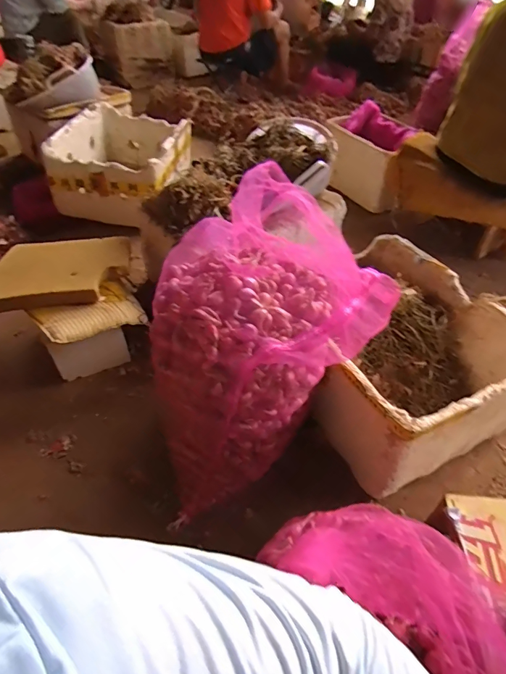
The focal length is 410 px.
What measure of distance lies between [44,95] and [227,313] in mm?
1573

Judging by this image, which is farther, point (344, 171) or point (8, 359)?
point (344, 171)

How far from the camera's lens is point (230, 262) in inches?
27.88

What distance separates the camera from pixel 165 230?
1.186 meters

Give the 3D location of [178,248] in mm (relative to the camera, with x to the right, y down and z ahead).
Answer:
(-145, -173, 799)

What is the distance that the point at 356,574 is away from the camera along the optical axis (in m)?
0.626

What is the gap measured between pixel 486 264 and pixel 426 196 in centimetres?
34.5

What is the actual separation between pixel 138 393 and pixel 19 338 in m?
0.491

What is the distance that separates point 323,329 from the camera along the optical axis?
0.625m

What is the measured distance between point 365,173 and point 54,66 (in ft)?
4.551

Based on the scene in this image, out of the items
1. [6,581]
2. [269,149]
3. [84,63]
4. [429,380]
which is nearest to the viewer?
[6,581]

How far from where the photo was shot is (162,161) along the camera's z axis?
1569 mm

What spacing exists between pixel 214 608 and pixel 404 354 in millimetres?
918

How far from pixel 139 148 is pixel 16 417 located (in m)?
1.384

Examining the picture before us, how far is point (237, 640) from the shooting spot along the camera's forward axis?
0.190m

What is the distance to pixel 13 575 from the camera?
130 mm

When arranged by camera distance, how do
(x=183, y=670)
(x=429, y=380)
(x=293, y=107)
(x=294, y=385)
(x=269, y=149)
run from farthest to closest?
(x=293, y=107), (x=269, y=149), (x=429, y=380), (x=294, y=385), (x=183, y=670)

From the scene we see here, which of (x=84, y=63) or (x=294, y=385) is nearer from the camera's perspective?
(x=294, y=385)

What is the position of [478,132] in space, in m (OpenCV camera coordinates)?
(0.738, -0.669, 1.343)

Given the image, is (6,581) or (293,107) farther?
(293,107)

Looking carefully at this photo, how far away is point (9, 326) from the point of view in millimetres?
1291

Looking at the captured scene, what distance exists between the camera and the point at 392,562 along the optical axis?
0.665 meters

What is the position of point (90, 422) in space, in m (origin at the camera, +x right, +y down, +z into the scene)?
(-0.422, 0.222, 1.066)
